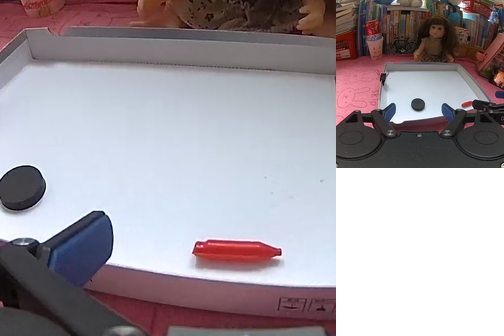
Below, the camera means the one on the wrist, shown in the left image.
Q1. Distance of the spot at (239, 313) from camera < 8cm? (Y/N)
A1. N

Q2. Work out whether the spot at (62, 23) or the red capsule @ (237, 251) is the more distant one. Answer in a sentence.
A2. When the spot at (62, 23) and the red capsule @ (237, 251) are compared by camera distance, the farther is the spot at (62, 23).

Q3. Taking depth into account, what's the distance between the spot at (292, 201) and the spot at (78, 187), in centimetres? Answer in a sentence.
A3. The actual distance between the spot at (292, 201) and the spot at (78, 187) is close to 13.6cm.

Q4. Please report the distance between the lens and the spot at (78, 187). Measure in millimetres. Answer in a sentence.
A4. Along the camera's viewing axis, the spot at (78, 187) is 274mm out.

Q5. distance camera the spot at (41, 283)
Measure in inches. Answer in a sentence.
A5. From the viewpoint of this photo, the spot at (41, 283) is 3.1in away.

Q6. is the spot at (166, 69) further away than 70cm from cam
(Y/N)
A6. N

